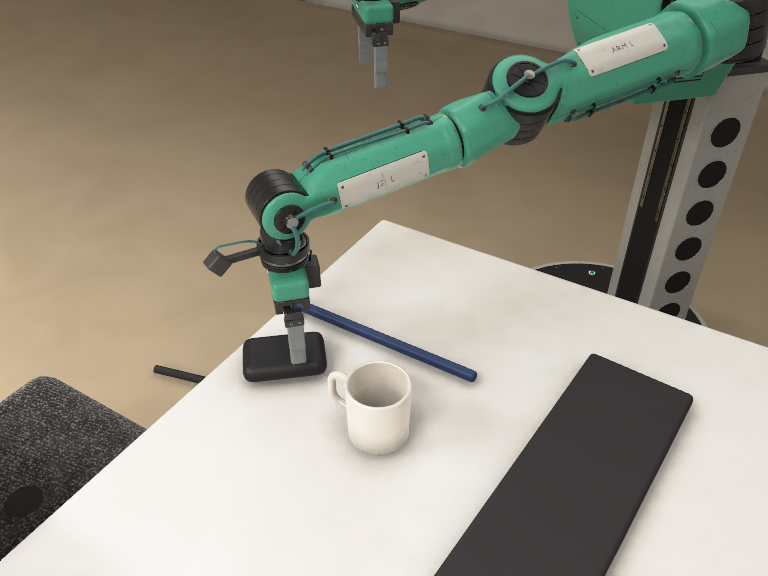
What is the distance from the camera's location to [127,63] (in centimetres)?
399.8

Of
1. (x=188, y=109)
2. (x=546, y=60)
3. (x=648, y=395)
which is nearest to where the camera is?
(x=648, y=395)

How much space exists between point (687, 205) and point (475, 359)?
2.546 ft

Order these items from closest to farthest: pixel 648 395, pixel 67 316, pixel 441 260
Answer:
pixel 648 395 < pixel 441 260 < pixel 67 316

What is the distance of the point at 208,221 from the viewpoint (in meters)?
2.732

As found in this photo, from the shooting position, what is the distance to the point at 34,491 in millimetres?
1132

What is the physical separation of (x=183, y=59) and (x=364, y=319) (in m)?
3.402

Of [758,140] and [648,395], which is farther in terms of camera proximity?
[758,140]

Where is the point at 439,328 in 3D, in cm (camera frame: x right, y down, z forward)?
(8.6, 6.3, 110.6)

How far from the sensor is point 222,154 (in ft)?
10.353

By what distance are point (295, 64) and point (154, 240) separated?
5.788ft

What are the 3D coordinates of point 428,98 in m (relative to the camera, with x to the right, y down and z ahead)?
(0.226, -0.962, 3.626)

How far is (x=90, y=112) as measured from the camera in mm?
3496

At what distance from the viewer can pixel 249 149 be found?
3192mm

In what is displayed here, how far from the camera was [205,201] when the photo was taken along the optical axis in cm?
284.6

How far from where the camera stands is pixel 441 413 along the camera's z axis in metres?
0.970

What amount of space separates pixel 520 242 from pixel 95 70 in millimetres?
2661

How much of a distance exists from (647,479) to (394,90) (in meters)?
3.121

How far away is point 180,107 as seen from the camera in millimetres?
3541

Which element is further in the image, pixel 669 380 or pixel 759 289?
pixel 759 289

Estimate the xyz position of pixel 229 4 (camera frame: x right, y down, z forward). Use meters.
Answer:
(-1.047, -1.920, 4.836)

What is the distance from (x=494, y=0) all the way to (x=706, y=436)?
375.3cm

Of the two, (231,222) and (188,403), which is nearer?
(188,403)
